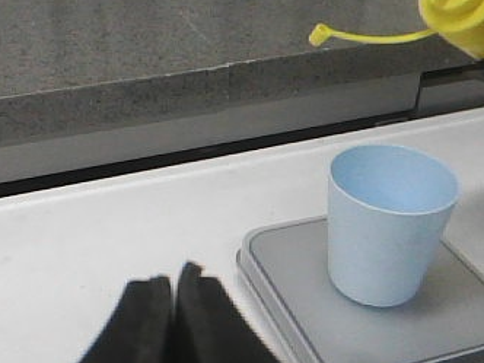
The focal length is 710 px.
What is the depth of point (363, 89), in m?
0.702
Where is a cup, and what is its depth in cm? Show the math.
Location: (392, 193)
Endpoints: (390, 305), (394, 146)
Span in the image = sqrt((394 - 390)^2 + (305 - 146)^2) = 159 px
Real span: about 10.1 cm
Distance from the camera = focal length * real span / span in the image = 710 * 10.1 / 159 = 45.1 cm
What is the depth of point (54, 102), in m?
0.584
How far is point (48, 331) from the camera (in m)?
0.485
